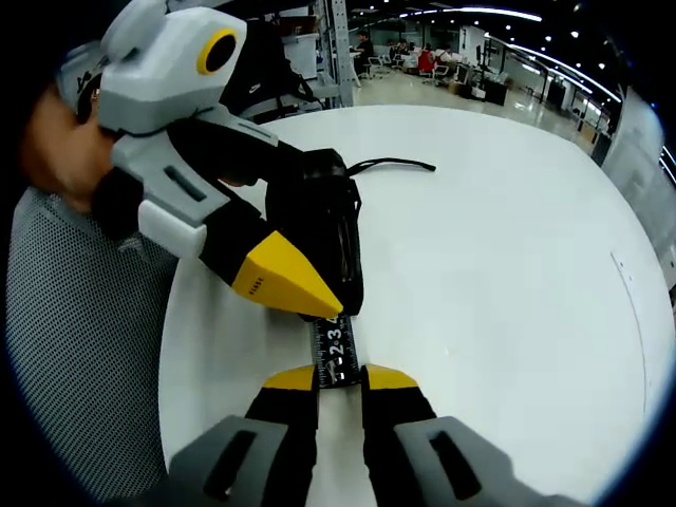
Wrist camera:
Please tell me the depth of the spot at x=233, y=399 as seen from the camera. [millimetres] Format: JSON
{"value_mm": 116}
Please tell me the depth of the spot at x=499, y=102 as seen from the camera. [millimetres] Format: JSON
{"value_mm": 2511}
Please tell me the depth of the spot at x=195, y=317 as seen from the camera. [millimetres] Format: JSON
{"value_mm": 152}
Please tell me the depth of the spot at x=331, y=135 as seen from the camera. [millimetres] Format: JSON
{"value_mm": 303}
